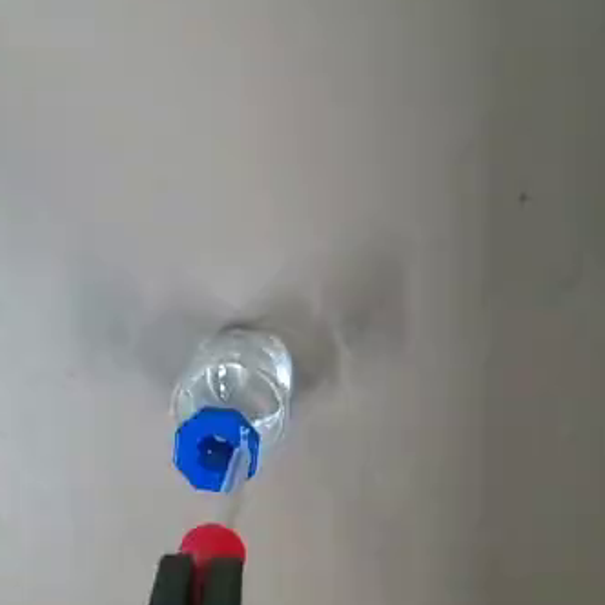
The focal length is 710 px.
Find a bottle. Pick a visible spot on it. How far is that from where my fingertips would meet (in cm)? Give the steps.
Where the fingertips would meet: at (204, 589), depth ~ 15.6 cm
Bottle: at (230, 398), depth ~ 30.3 cm
Ahead = object depth - fingertip depth = 30.3 - 15.6 = 14.7 cm
Right of the fingertips ~ 0.3 cm
Down from the fingertips ~ -3.1 cm
Straight-line distance = sqrt(ahead**2 + right**2 + down**2) = sqrt(14.7**2 + 0.3**2 + (-3.1)**2) = 15.0 cm
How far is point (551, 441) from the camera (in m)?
0.374
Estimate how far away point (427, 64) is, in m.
0.332
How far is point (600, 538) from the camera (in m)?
0.385
